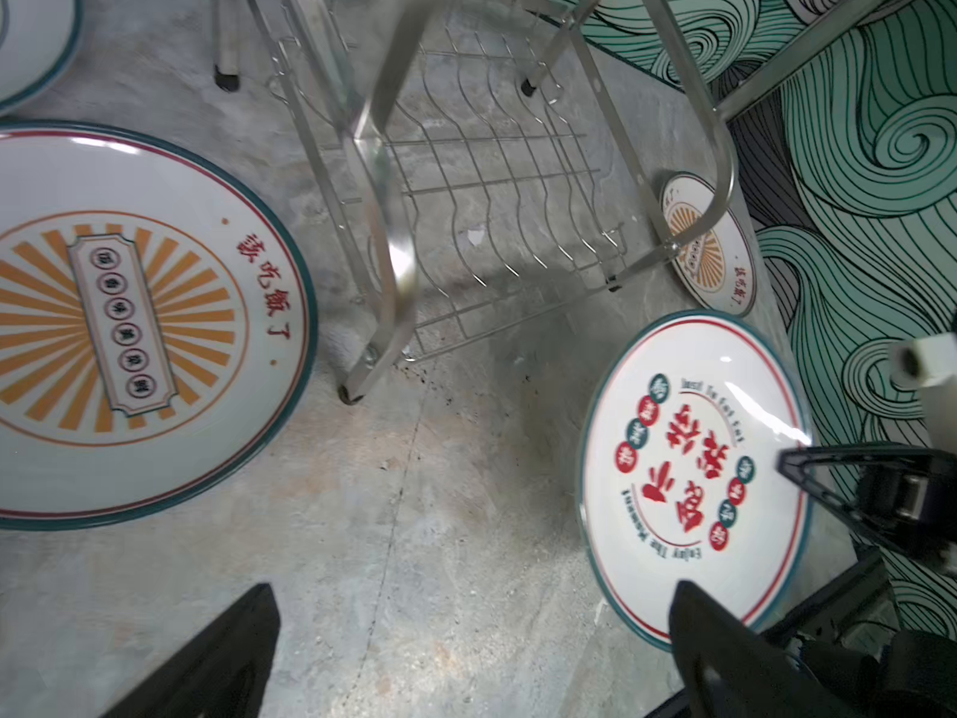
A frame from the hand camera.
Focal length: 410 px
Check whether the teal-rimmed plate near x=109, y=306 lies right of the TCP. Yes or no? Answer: No
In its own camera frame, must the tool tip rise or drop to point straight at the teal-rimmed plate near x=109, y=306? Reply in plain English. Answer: Shift up, then it points at the teal-rimmed plate near x=109, y=306.
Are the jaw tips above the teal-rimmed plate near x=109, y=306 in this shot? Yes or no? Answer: No.
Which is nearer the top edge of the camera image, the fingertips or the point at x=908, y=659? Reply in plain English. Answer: The fingertips are nearer the top of the camera image than the point at x=908, y=659.
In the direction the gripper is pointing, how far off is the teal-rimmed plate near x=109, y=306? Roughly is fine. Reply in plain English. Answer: 0.15 m along the approach axis.
